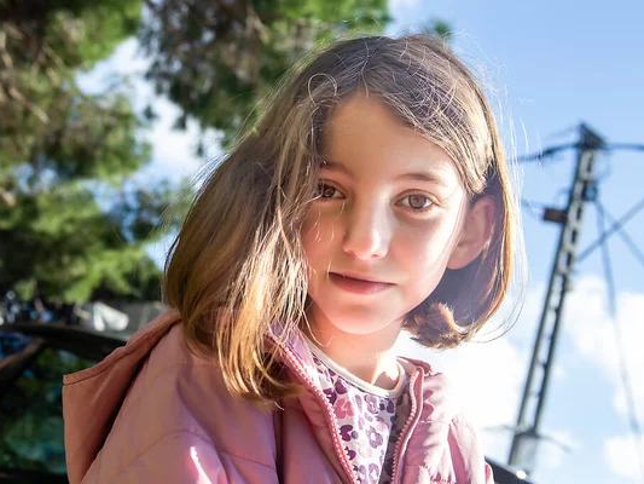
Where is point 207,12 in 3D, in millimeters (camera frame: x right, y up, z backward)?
(-1028, 2051, -6256)

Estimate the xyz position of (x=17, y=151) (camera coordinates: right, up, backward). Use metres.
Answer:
(-3.35, 0.99, -7.68)

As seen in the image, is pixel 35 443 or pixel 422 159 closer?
pixel 422 159

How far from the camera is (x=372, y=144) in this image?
3.47 feet

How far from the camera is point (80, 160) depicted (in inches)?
311

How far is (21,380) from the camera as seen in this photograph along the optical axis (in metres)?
2.34

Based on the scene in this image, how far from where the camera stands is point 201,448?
0.92 metres

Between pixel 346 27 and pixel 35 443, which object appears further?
pixel 35 443

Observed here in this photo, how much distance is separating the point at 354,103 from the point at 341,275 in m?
0.27

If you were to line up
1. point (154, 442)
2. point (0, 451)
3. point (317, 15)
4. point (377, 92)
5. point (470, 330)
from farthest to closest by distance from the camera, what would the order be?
point (317, 15), point (0, 451), point (470, 330), point (377, 92), point (154, 442)

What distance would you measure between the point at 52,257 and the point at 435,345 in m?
10.8

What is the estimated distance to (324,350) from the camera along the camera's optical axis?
3.81 ft

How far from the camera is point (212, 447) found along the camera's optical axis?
3.07 ft

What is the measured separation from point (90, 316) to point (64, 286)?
95 cm

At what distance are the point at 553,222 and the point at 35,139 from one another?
18.3 ft

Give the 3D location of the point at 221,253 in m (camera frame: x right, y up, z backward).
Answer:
(-0.15, -0.02, -1.06)

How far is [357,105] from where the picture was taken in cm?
111

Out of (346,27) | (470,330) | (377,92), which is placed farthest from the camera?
(346,27)

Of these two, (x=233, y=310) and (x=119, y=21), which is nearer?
(x=233, y=310)

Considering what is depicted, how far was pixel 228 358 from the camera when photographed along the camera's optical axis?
99 centimetres

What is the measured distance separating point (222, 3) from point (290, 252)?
5.44 metres

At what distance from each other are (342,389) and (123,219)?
6567 mm

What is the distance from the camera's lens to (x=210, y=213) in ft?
3.68
